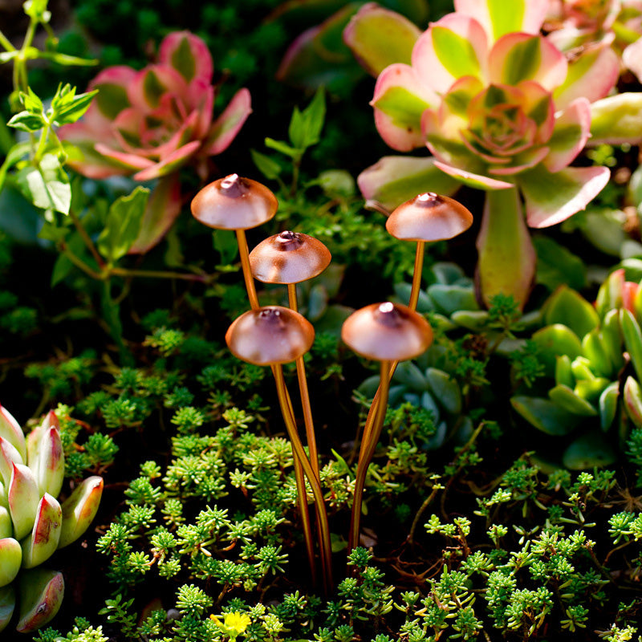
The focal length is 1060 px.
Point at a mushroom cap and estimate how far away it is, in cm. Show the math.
Location: (428, 218)
Opposite edges: (386, 222), (472, 214)
Size in the image = √((472 − 386)² + (222 − 214)²) = 86 px
Physical size ≈ 3.5 cm
Distance from the camera = focal length × physical size ÷ size in the image = 1060 × 3.5 ÷ 86 = 43.1 cm
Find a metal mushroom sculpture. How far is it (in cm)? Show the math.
Location: (384, 347)
Opposite edges: (351, 550), (392, 304)
Size in the image = √((392 − 351)² + (550 − 304)²) = 249 px
Physical size ≈ 9.4 cm
Distance from the camera = focal length × physical size ÷ size in the image = 1060 × 9.4 ÷ 249 = 40.0 cm
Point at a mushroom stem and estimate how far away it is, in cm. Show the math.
Location: (309, 476)
Opposite edges: (277, 365), (328, 593)
Size in the image = √((328 − 277)² + (593 − 365)²) = 234 px
Physical size ≈ 10.2 cm
Distance from the camera = focal length × physical size ÷ size in the image = 1060 × 10.2 ÷ 234 = 46.2 cm
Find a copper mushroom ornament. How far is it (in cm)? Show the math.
Location: (274, 351)
Opposite edges: (262, 308), (329, 590)
Size in the image = √((329 − 262)² + (590 − 308)²) = 290 px
Physical size ≈ 11.1 cm
Distance from the camera = focal length × physical size ÷ size in the image = 1060 × 11.1 ÷ 290 = 40.6 cm
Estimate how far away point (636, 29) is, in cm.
66.3
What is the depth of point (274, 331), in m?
0.404
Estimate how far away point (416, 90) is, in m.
0.599
